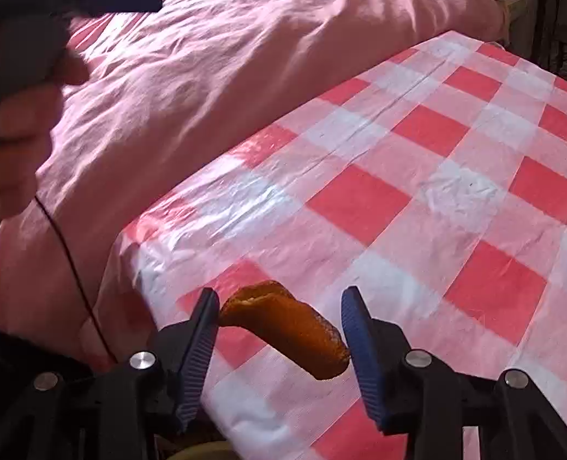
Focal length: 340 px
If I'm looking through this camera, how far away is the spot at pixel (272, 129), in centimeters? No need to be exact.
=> About 29 centimeters from the camera.
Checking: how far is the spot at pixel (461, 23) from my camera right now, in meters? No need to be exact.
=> Looks like 0.39 meters.
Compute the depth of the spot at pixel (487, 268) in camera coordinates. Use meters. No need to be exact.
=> Maybe 0.18 meters.
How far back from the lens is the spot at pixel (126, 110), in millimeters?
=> Looks like 286 millimeters.
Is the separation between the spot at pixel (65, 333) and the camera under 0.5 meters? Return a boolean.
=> true
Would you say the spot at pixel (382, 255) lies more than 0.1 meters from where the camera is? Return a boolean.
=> true
